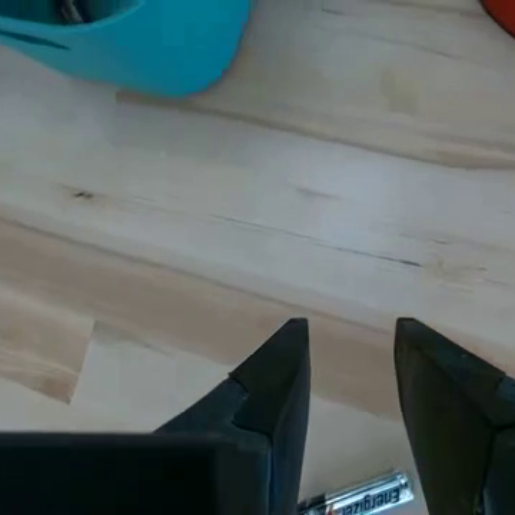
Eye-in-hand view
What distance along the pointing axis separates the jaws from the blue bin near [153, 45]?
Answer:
About 95 millimeters, forward only.
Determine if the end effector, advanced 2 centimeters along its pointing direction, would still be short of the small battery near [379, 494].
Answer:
Yes
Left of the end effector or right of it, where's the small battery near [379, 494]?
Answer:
From what I can see, right.
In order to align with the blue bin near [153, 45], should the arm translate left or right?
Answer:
Pretty sure it's left.
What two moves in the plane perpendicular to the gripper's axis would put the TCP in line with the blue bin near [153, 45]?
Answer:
Shift 67 millimeters left and 71 millimeters up.
